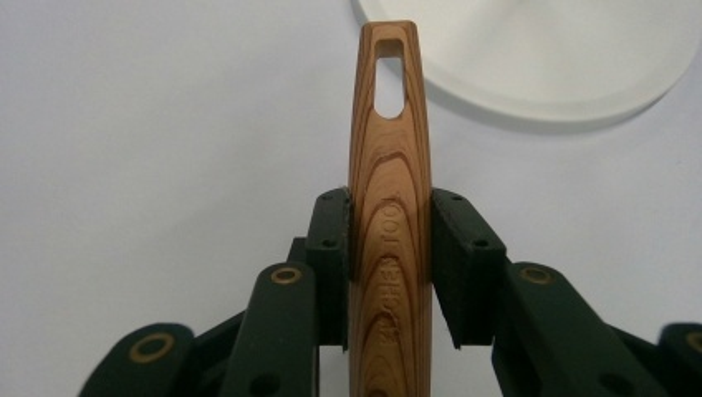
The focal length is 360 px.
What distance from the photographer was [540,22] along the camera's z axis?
0.211m

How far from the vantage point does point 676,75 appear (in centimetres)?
19.8

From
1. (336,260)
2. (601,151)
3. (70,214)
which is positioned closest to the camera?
(336,260)

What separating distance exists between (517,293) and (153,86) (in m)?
0.198

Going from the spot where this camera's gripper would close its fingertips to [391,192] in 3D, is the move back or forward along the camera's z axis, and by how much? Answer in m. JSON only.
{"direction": "back", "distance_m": 0.019}

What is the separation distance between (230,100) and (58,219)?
0.096 meters

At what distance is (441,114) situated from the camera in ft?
0.621

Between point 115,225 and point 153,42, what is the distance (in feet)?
0.348

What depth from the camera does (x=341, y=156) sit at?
179 millimetres

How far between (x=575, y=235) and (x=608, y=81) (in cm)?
9.4

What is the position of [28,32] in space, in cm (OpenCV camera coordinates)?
(-17.8, -9.2, 19.8)

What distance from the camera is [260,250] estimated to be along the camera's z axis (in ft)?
0.528

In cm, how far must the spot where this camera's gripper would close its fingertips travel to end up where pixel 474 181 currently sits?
8.3

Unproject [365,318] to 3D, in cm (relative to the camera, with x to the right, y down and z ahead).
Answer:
(0.4, 3.1, 9.2)

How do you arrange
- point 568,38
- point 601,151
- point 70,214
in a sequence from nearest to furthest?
point 70,214
point 601,151
point 568,38

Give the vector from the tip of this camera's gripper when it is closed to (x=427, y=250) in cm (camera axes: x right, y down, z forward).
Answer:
(1.1, 0.6, -1.7)

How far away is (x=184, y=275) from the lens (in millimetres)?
156

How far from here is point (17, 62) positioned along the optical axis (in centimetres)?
19.1

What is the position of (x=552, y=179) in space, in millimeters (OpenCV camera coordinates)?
(101, -10, 179)

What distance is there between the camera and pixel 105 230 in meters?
0.161

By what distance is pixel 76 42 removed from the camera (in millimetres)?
197

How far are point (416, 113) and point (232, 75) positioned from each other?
133 mm

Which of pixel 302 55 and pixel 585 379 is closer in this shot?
pixel 585 379

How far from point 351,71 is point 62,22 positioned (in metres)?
0.166

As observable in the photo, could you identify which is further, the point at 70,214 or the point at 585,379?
the point at 70,214

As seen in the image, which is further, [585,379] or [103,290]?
[103,290]

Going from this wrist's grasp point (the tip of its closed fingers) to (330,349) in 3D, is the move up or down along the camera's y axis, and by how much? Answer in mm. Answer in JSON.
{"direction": "down", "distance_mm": 55}
